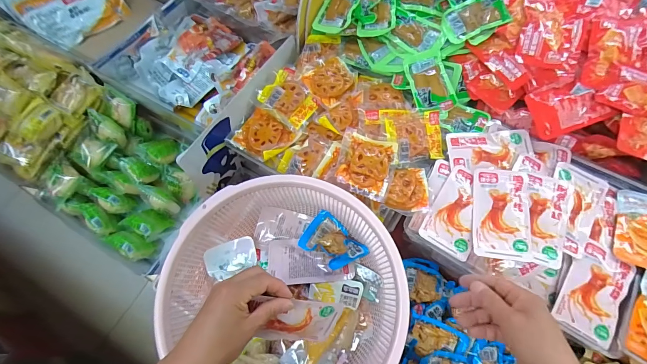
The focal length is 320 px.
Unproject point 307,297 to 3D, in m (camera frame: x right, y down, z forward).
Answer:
(-0.023, 0.169, 0.465)

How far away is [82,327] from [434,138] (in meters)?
1.396

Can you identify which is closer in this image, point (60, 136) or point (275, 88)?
point (275, 88)

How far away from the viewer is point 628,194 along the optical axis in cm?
46.7

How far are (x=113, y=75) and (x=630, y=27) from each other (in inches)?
33.92

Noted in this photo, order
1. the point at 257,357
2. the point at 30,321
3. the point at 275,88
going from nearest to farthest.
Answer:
the point at 257,357
the point at 275,88
the point at 30,321

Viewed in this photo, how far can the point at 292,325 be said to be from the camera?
1.245 ft

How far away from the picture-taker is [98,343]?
1192 mm

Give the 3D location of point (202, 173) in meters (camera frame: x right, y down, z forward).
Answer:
(-0.193, -0.014, 0.508)

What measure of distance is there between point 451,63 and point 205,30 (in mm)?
481

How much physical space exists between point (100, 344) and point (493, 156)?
1468mm

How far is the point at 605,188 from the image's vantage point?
456mm

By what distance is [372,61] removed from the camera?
55.2 cm

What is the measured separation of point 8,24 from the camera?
0.632m

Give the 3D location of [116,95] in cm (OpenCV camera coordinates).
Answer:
(-40.3, -16.8, 61.8)

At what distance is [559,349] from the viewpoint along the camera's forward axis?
0.964ft

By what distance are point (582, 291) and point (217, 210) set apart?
505 mm

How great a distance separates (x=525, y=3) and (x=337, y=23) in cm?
29.1

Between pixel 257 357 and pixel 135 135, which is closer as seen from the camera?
pixel 257 357

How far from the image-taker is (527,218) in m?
0.438

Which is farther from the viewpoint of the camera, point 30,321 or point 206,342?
point 30,321

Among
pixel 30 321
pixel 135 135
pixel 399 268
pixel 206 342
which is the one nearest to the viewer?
pixel 206 342

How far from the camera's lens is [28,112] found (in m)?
0.570
